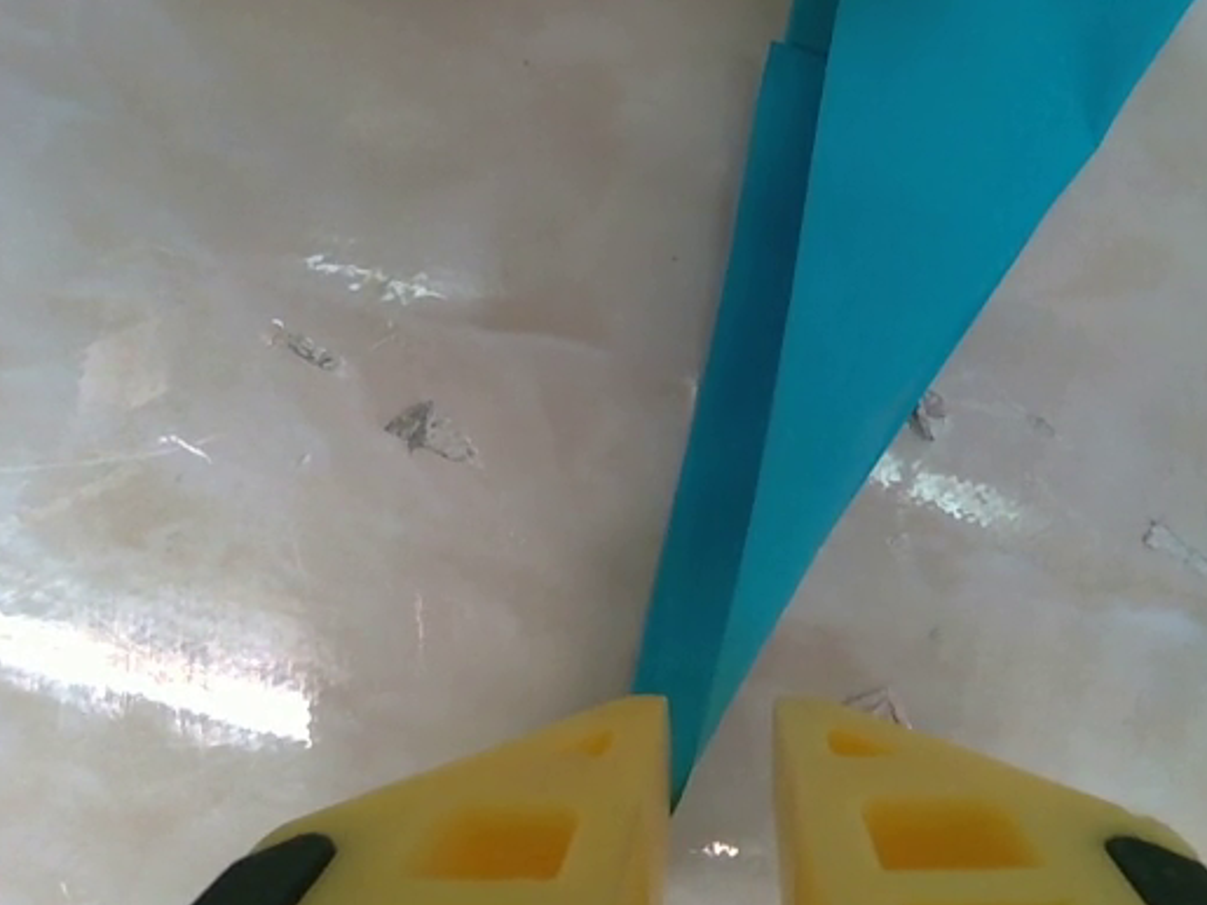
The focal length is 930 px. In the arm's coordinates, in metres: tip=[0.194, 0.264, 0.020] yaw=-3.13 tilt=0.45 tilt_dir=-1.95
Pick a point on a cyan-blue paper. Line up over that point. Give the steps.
Cyan-blue paper: at (924, 125)
Going straight down, the gripper lands at: (705, 696)
Error right in the image ≈ 0.027 m
Error up in the image ≈ 0.066 m
Image right, in the arm's axes = (cos(yaw), sin(yaw)) = (cos(-3.13), sin(-3.13)) = (-1.000, -0.012)
Image up, in the arm's axes = (-sin(yaw), cos(yaw)) = (0.012, -1.000)
Move = error right × image right + error up × image up = 0.027 × (-1.000, -0.012) + 0.066 × (0.012, -1.000) = (-0.026, -0.066) m
Target = tip + move = (0.194, 0.264) + (-0.026, -0.066) = (0.168, 0.198) m
Length of the move = √((-0.026)² + (-0.066)²) = 0.071 m
Lined up to begin with (within 0.02 m)? 0.071 ≥ 0.02, so no
